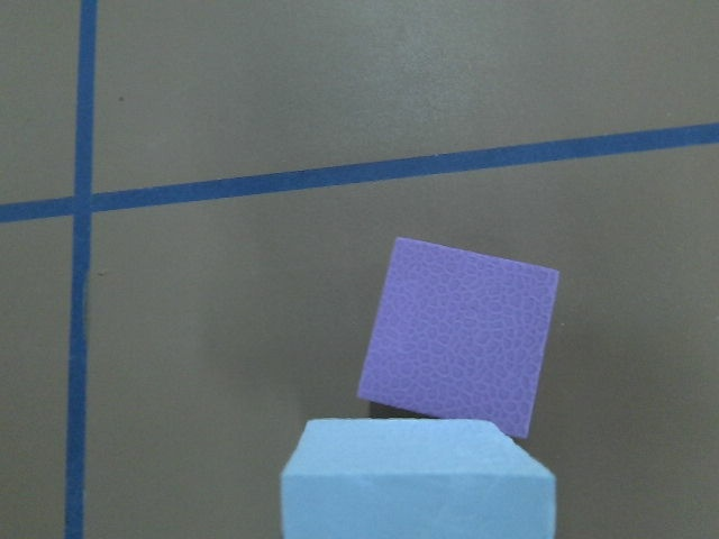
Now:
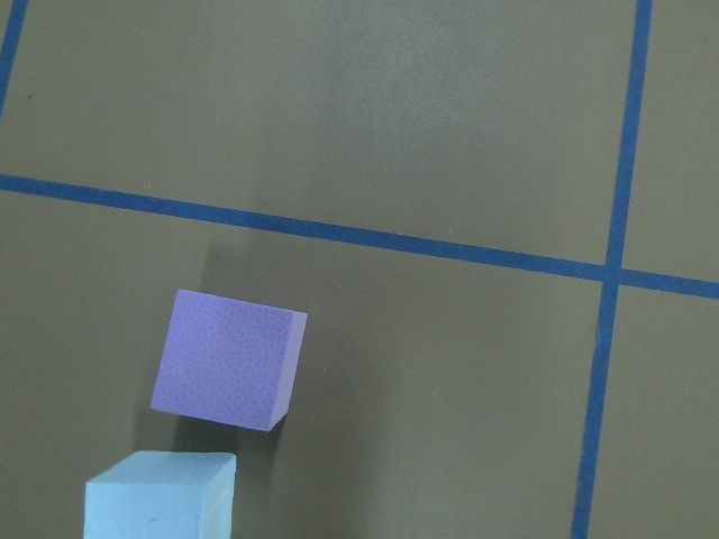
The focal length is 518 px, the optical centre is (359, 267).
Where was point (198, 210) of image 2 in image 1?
[347, 172]
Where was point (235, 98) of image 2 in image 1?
[355, 34]
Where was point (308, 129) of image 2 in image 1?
[451, 45]
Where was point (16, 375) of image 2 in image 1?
[182, 423]
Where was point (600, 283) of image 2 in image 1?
out of view
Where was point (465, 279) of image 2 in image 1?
[704, 166]
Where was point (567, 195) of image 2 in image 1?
out of view
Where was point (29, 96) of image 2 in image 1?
[120, 98]
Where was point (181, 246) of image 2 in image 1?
[339, 219]
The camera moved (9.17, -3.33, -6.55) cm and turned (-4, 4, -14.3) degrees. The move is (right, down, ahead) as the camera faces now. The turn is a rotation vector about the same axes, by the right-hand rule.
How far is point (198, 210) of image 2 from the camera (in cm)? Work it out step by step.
Same point in image 1: (347, 172)
Lens distortion: small
Without the rotation = (347, 172) rotated by (4, -4, 14.3) degrees = (339, 130)
Disparity in x = 339 - 198 = 141 px
Pixels from centre = 339 - 359 = -20 px
Depth = (focal length * move right - pixels from centre * move ahead) / disparity = (518 * 9.17 - (-20) * (-6.55)) / 141 = (4750.06 - 131) / 141 = 4619.06 / 141 = 32.8 cm
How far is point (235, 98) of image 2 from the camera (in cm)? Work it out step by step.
Same point in image 1: (355, 34)
Lens distortion: small
Without the rotation = (355, 34) rotated by (4, -4, 14.3) degrees = (383, -8)
Disparity in x = 383 - 235 = 148 px
Pixels from centre = 383 - 359 = 24 px
Depth = (focal length * move right - pixels from centre * move ahead) / disparity = (518 * 9.17 - 24 * (-6.55)) / 148 = (4750.06 - (-157.2)) / 148 = 4907.26 / 148 = 33.2 cm
